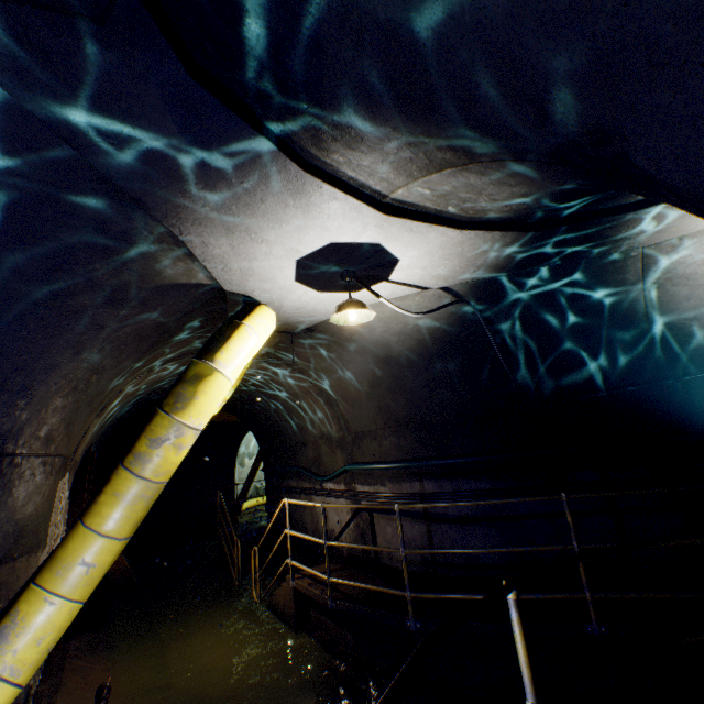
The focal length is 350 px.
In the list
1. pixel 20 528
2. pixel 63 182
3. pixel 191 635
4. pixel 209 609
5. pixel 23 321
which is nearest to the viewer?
pixel 63 182

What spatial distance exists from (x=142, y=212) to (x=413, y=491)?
523 cm

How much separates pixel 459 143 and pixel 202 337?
14.6ft

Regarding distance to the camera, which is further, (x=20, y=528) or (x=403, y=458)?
(x=403, y=458)

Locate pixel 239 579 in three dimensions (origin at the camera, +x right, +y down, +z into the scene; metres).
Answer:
(-2.73, 5.51, 8.53)

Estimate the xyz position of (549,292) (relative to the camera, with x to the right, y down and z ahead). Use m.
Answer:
(2.56, -0.78, 4.57)

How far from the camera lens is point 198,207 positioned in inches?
99.2

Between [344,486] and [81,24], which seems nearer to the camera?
[81,24]

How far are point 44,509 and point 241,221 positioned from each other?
11.7 feet

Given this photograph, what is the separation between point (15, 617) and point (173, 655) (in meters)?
4.82

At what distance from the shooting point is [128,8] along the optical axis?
1.40m

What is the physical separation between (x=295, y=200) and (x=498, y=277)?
2.89 metres

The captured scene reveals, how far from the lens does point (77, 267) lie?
108 inches

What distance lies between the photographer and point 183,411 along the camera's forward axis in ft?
9.50

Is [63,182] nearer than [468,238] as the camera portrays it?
Yes

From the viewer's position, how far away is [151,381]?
6461 millimetres

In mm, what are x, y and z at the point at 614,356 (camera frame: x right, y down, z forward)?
(3674, 69, 4930)

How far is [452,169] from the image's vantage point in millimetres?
2268

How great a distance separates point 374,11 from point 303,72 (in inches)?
20.9

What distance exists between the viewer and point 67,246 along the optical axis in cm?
256

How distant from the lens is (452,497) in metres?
5.38

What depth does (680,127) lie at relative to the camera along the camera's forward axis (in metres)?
0.93

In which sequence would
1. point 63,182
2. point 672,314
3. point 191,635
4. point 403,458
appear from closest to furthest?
point 63,182, point 672,314, point 403,458, point 191,635
